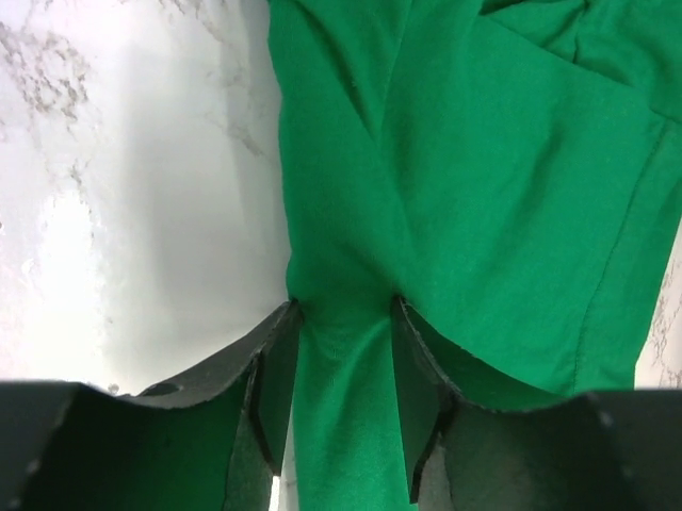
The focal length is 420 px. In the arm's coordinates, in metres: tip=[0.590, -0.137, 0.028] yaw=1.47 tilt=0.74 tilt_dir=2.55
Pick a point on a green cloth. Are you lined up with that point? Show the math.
Green cloth: pixel (482, 151)
Where the gripper would land, going straight down: (342, 309)
Offset right in the picture ~ 0.058 m
Offset up in the picture ~ 0.055 m
Picture right, in the arm's axes = (cos(yaw), sin(yaw)) = (cos(1.47), sin(1.47)) = (0.101, 0.995)
Picture up, in the arm's axes = (-sin(yaw), cos(yaw)) = (-0.995, 0.101)
Move = offset right * picture right + offset up * picture up = 0.058 * (0.101, 0.995) + 0.055 * (-0.995, 0.101) = (-0.049, 0.063) m
New position = tip + move = (0.590, -0.137) + (-0.049, 0.063) = (0.541, -0.074) m
Distance to move = sqrt((-0.049)**2 + 0.063**2) = 0.080 m
Lined up (within 0.02 m)? 0.080 >= 0.02, so no
